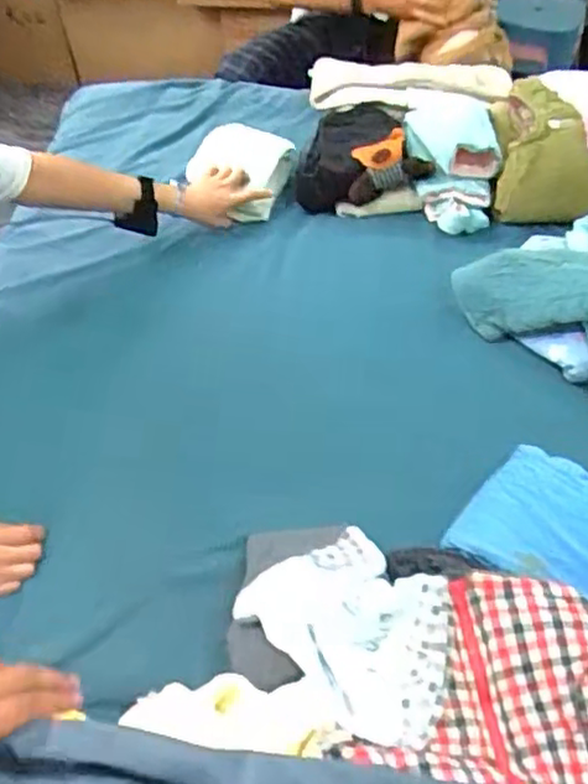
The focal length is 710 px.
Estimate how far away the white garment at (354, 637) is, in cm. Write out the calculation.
Edge pixels: (258, 574), (424, 746)
Physical size ~ 22.6 cm
Size in pixels = sqrt((424 - 258)**2 + (746 - 574)**2) = 239 px
Depth = focal length * physical size / size in pixels = 710 * 22.6 / 239 = 67.1 cm
